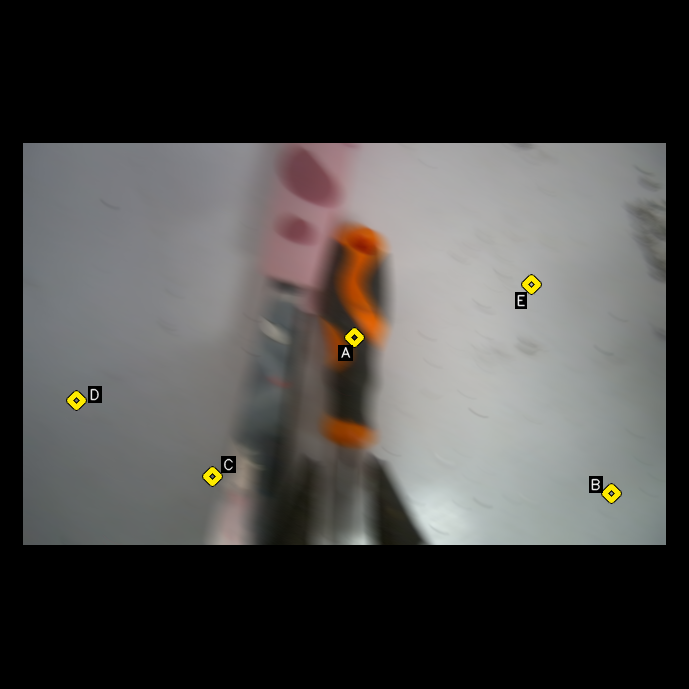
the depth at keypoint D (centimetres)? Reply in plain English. 9.1 centimeters, roughly.
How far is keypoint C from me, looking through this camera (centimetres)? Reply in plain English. 9.3 centimeters or so.
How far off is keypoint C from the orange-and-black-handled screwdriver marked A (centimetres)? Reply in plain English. Around 8.0 centimeters.
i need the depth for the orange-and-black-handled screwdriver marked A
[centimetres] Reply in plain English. It's about 8.5 centimeters away.
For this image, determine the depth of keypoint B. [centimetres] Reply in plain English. The camera is 11.3 centimeters from keypoint B.
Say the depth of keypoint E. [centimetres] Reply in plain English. Estimated at 12.0 centimeters.
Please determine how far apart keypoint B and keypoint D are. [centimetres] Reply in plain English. About 24.8 centimeters apart.
